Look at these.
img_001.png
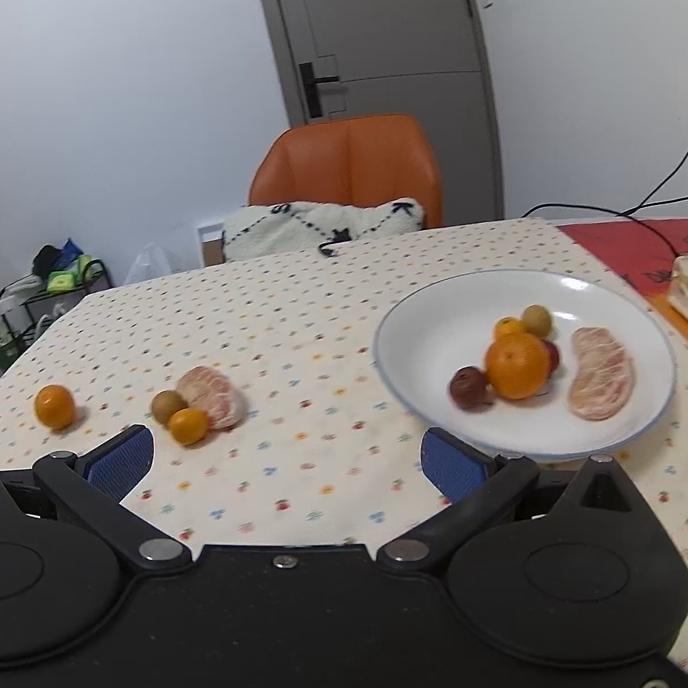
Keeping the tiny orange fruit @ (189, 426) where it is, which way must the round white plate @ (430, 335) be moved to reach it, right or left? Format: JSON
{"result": "left"}
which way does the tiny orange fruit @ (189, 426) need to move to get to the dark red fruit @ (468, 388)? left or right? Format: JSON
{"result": "right"}
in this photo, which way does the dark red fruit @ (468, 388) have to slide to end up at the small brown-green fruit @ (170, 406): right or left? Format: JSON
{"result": "left"}
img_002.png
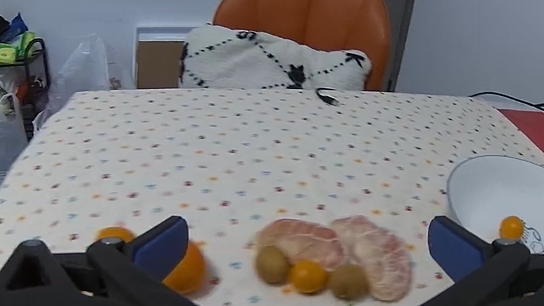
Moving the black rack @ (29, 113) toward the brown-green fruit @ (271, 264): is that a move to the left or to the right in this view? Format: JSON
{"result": "right"}
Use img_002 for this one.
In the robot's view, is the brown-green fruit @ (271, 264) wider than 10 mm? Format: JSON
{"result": true}
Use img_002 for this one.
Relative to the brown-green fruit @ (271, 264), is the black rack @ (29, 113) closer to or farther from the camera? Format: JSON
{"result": "farther"}
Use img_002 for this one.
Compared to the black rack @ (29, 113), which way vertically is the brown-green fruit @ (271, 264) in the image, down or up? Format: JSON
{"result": "down"}
